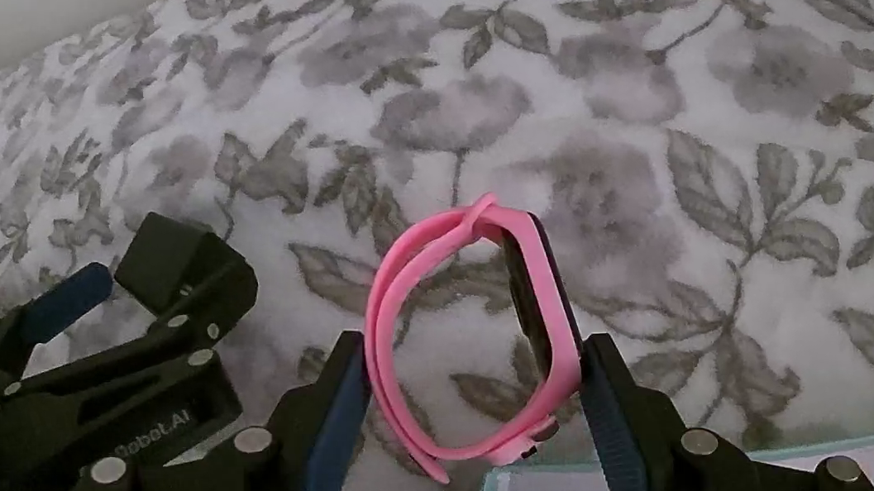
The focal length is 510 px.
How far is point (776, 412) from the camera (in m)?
0.14
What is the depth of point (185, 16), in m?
0.34
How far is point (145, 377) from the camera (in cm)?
10.7
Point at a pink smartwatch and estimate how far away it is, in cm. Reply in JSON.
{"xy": [426, 245], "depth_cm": 12.3}
